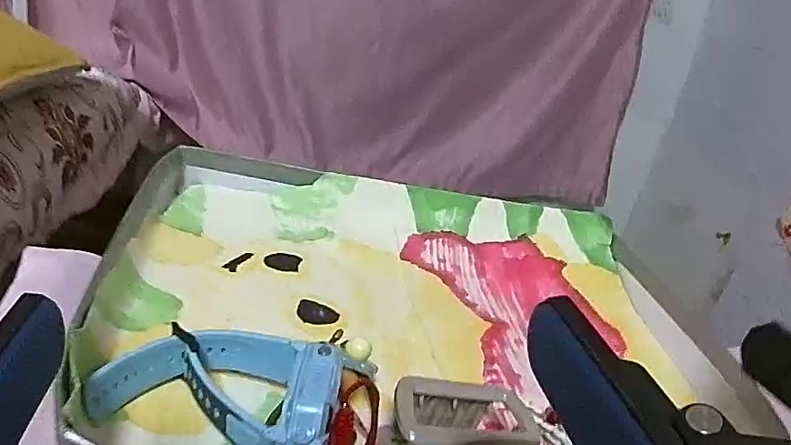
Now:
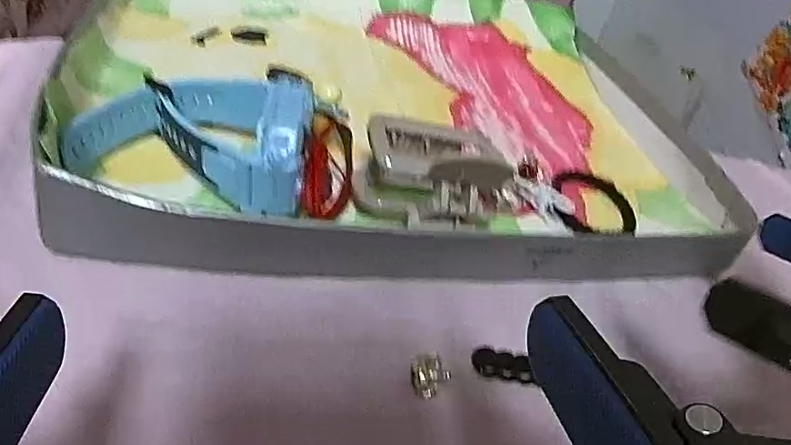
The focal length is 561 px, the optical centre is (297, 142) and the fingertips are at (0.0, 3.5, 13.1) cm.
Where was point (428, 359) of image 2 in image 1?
out of view
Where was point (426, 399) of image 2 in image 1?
out of view
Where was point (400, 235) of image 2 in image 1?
out of view
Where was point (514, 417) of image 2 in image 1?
out of view
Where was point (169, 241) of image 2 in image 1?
out of view
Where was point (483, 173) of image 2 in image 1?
out of view
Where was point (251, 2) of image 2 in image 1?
[285, 221]
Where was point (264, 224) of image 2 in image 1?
out of view
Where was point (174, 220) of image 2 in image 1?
out of view
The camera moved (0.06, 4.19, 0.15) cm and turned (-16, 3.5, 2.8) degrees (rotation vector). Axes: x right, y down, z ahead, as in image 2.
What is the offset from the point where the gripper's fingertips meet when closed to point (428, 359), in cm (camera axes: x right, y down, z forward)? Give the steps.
Match in image 1: out of view, so can't triangulate
Estimated depth: about 17.3 cm
Right of the camera: about 4.4 cm
Down from the camera: about 7.2 cm
Offset = (right, down, depth) - fingertips = (4.4, 7.2, 17.3) - (0.0, 3.5, 13.1) = (4.4, 3.7, 4.2) cm
Would the fingertips close on that exact spot? no
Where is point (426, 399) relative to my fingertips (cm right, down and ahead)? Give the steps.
Match in image 1: out of view, so can't triangulate
Estimated depth: about 16.2 cm
Right of the camera: about 4.1 cm
Down from the camera: about 8.2 cm
Offset = (right, down, depth) - fingertips = (4.1, 8.2, 16.2) - (0.0, 3.5, 13.1) = (4.1, 4.7, 3.1) cm
Would the fingertips close on that exact spot? no
